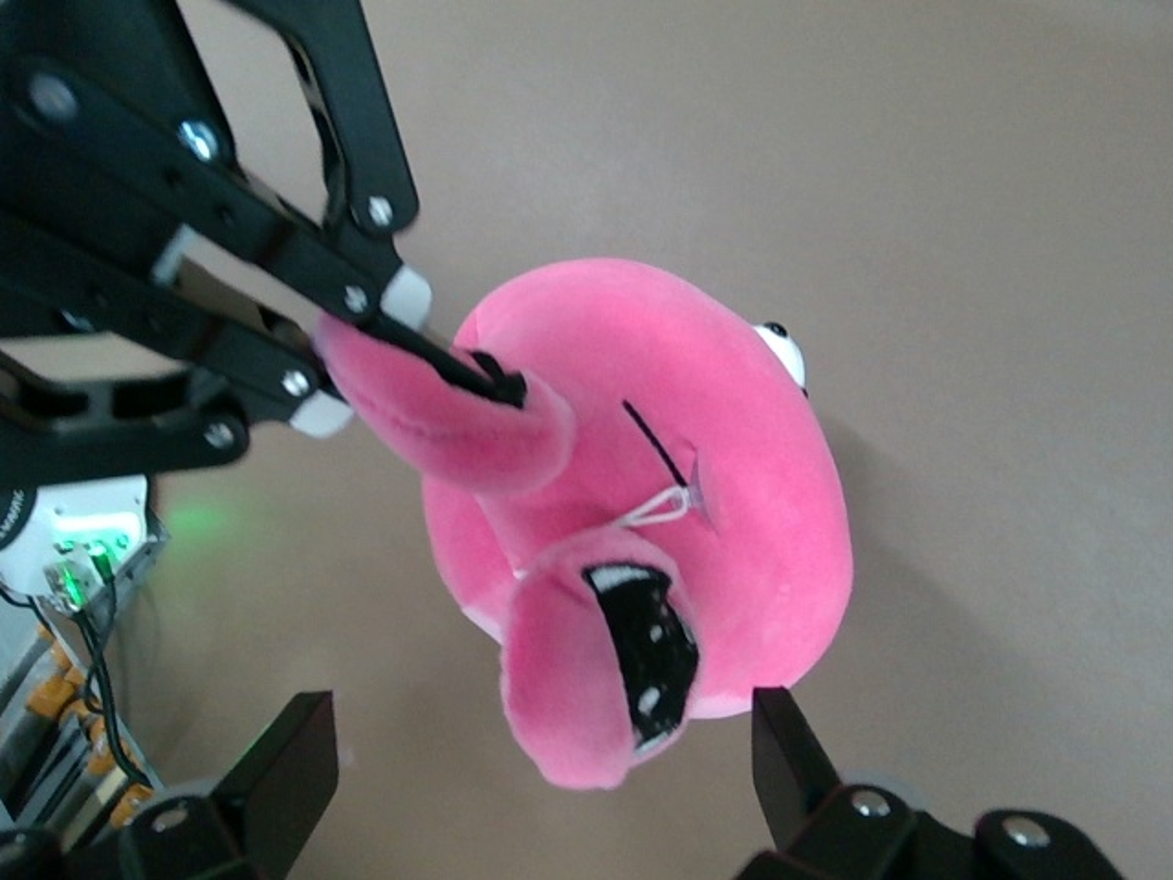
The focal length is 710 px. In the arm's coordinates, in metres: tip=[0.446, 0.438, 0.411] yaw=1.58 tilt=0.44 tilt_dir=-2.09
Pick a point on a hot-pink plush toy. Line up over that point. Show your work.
Hot-pink plush toy: pixel (662, 514)
Where the gripper would land: (544, 701)
Error right in the picture ≈ 0.020 m
Error up in the picture ≈ 0.043 m
Picture right, in the arm's axes = (cos(yaw), sin(yaw)) = (cos(1.58), sin(1.58)) = (-0.009, 1.000)
Picture up, in the arm's axes = (-sin(yaw), cos(yaw)) = (-1.000, -0.009)
Move = error right × picture right + error up × picture up = 0.020 × (-0.009, 1.000) + 0.043 × (-1.000, -0.009) = (-0.043, 0.020) m
New position = tip + move = (0.446, 0.438) + (-0.043, 0.020) = (0.403, 0.458) m
Length of the move = √((-0.043)² + 0.020²) = 0.047 m
Lined up before the move (within 0.02 m)? 0.047 ≥ 0.02, so no
